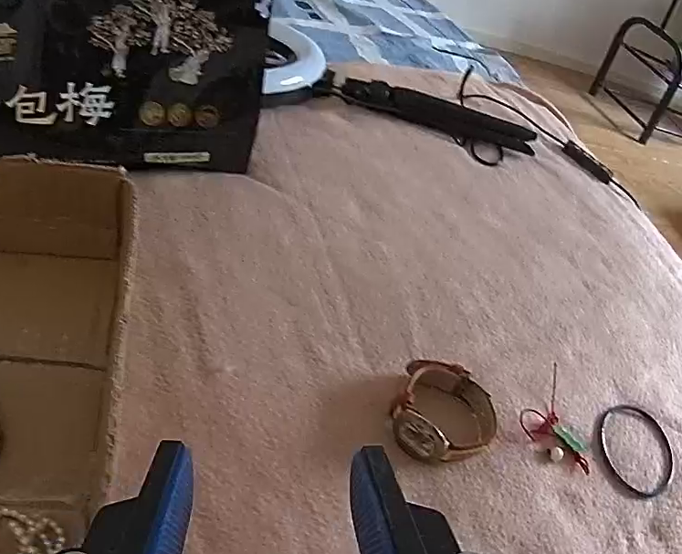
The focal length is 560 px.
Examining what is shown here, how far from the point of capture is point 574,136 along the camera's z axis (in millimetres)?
685

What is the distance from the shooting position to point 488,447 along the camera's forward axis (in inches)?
12.00

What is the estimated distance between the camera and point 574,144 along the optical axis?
0.628 metres

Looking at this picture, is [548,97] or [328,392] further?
[548,97]

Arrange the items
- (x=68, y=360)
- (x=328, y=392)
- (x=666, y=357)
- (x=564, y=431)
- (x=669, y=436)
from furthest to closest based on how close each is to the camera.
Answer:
(x=666, y=357), (x=669, y=436), (x=564, y=431), (x=328, y=392), (x=68, y=360)

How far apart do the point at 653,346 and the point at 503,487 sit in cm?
22.3

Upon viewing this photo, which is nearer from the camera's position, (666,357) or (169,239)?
(169,239)

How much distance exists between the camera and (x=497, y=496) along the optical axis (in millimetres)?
283

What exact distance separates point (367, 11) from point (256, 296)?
27.43 inches

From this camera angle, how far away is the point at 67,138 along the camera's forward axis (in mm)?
357

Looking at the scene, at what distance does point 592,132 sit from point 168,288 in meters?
1.667

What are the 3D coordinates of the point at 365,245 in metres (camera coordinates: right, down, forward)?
(0.018, -0.023, 0.399)

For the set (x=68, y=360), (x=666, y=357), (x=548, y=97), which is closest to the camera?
(x=68, y=360)

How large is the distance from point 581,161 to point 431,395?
43.1cm

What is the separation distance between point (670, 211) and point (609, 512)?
4.659 ft

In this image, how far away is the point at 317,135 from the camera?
491 mm

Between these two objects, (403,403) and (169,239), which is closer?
(403,403)

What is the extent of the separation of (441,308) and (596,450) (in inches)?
5.57

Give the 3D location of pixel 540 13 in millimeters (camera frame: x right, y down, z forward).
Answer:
(776, -994, 1870)

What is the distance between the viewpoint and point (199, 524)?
230mm

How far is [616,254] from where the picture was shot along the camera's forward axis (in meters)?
0.495

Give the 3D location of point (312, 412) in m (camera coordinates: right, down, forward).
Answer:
(-0.014, 0.071, 0.289)

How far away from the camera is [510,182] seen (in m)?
0.532
